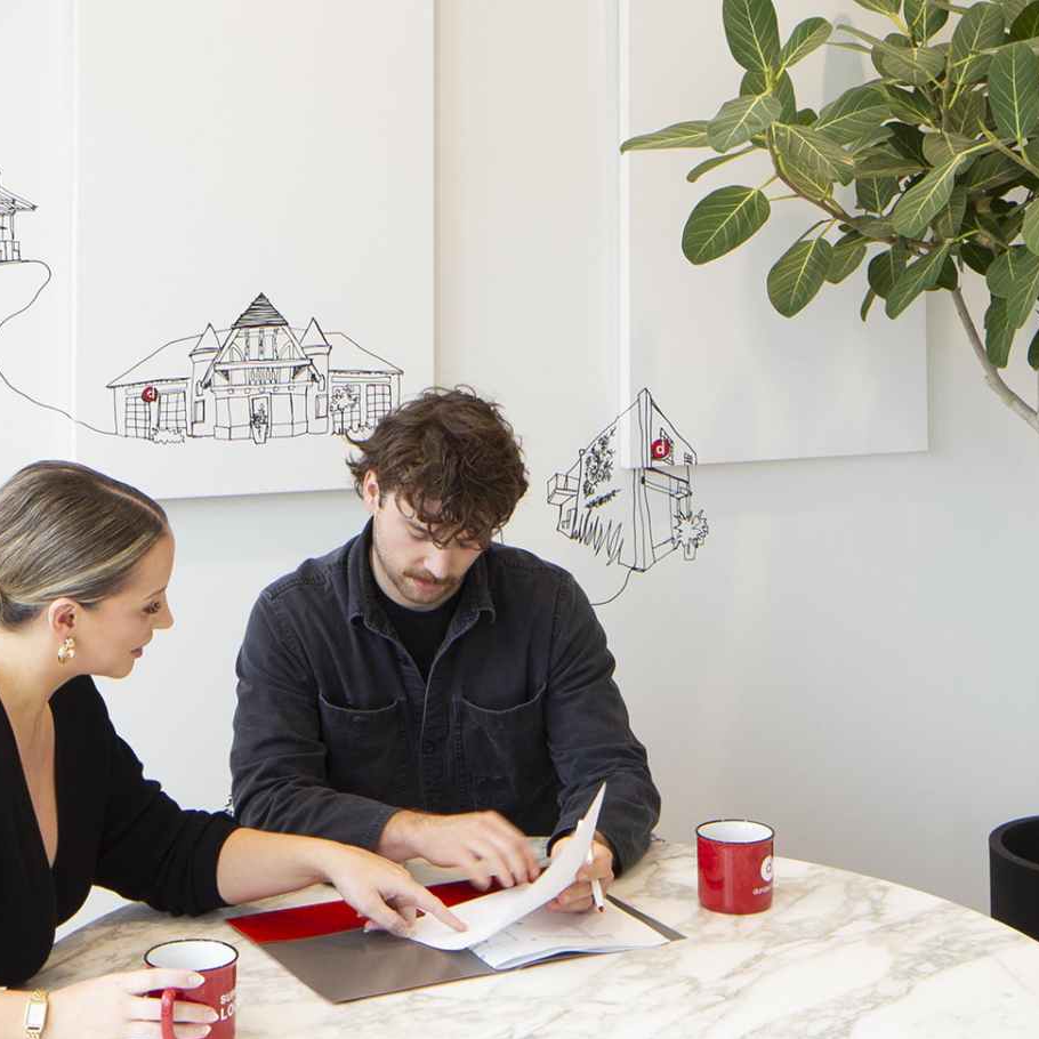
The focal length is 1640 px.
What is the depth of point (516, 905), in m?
1.802
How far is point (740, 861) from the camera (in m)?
1.886
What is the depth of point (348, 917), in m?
1.921
